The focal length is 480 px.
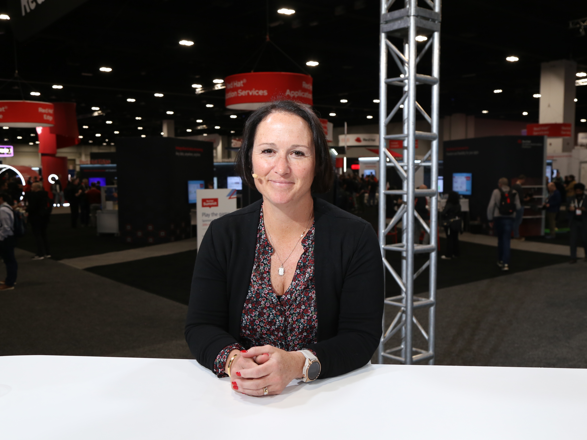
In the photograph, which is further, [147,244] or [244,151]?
[147,244]

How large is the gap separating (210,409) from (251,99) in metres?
5.77

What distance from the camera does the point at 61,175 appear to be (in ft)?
63.2

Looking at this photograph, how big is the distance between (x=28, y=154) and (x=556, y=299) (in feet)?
120

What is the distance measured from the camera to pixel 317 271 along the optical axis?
1.33 meters

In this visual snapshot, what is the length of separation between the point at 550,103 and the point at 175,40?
32.8 ft

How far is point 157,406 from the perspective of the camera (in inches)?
40.4

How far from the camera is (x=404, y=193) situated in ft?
11.1

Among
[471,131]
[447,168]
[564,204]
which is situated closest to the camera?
[447,168]

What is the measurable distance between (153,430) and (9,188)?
13.9 m

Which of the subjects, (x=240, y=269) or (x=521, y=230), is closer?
(x=240, y=269)

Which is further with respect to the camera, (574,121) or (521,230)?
(574,121)

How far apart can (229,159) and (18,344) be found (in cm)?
1715

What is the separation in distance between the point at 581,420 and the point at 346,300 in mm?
588

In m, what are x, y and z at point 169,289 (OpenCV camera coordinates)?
(-1.64, 0.92, 6.31)

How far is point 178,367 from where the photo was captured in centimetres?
125

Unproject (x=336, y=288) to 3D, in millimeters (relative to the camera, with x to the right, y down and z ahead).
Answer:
(119, 190, 1336)

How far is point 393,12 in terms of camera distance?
3.20 metres

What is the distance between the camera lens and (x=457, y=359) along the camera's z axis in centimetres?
393

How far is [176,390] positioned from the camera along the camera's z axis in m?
1.10

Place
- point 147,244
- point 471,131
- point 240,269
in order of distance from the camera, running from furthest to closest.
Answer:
1. point 471,131
2. point 147,244
3. point 240,269

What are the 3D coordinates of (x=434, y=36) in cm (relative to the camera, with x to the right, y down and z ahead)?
(98, -128, 334)

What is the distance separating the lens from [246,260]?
1367 millimetres
